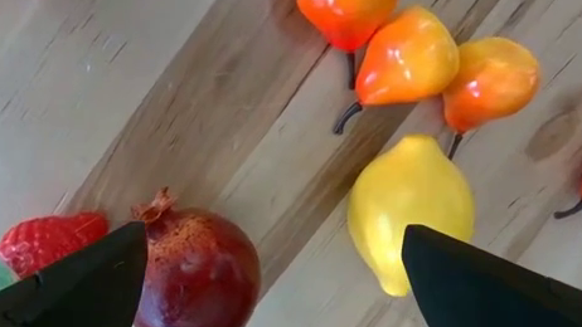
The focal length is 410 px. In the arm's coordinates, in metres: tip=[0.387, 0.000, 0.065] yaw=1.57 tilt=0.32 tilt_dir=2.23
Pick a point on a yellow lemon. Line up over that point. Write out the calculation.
Yellow lemon: pixel (408, 210)
Going straight down, the gripper lands at: (229, 206)
Gap right in the image ~ 0.054 m
Gap up in the image ~ 0.003 m
Image right, in the arm's axes = (cos(yaw), sin(yaw)) = (cos(1.57), sin(1.57)) = (0.001, 1.000)
Image up, in the arm's axes = (-sin(yaw), cos(yaw)) = (-1.000, 0.001)
Move = gap right * image right + gap up * image up = 0.054 * (0.001, 1.000) + 0.003 * (-1.000, 0.001) = (-0.003, 0.054) m
New position = tip + move = (0.387, 0.000) + (-0.003, 0.054) = (0.384, 0.054) m
Distance to move = sqrt((-0.003)**2 + 0.054**2) = 0.054 m
Lined up already (within 0.02 m)? 0.054 >= 0.02, so no
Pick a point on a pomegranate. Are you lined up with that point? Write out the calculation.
Pomegranate: pixel (199, 278)
Going straight down, the gripper lands at: (229, 206)
Gap right in the image ~ -0.018 m
Gap up in the image ~ -0.013 m
Image right, in the arm's axes = (cos(yaw), sin(yaw)) = (cos(1.57), sin(1.57)) = (0.001, 1.000)
Image up, in the arm's axes = (-sin(yaw), cos(yaw)) = (-1.000, 0.001)
Move = gap right * image right + gap up * image up = -0.018 * (0.001, 1.000) + (-0.013) * (-1.000, 0.001) = (0.013, -0.018) m
New position = tip + move = (0.387, 0.000) + (0.013, -0.018) = (0.400, -0.018) m
Distance to move = sqrt(0.013**2 + (-0.018)**2) = 0.022 m
Lined up (within 0.02 m)? 0.022 >= 0.02, so no
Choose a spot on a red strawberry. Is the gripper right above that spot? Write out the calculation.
Red strawberry: pixel (53, 239)
Going straight down, the gripper lands at: (229, 206)
Gap right in the image ~ -0.062 m
Gap up in the image ~ -0.003 m
Image right, in the arm's axes = (cos(yaw), sin(yaw)) = (cos(1.57), sin(1.57)) = (0.001, 1.000)
Image up, in the arm's axes = (-sin(yaw), cos(yaw)) = (-1.000, 0.001)
Move = gap right * image right + gap up * image up = -0.062 * (0.001, 1.000) + (-0.003) * (-1.000, 0.001) = (0.003, -0.062) m
New position = tip + move = (0.387, 0.000) + (0.003, -0.062) = (0.390, -0.062) m
Distance to move = sqrt(0.003**2 + (-0.062)**2) = 0.062 m
Lined up (within 0.02 m)? 0.062 >= 0.02, so no
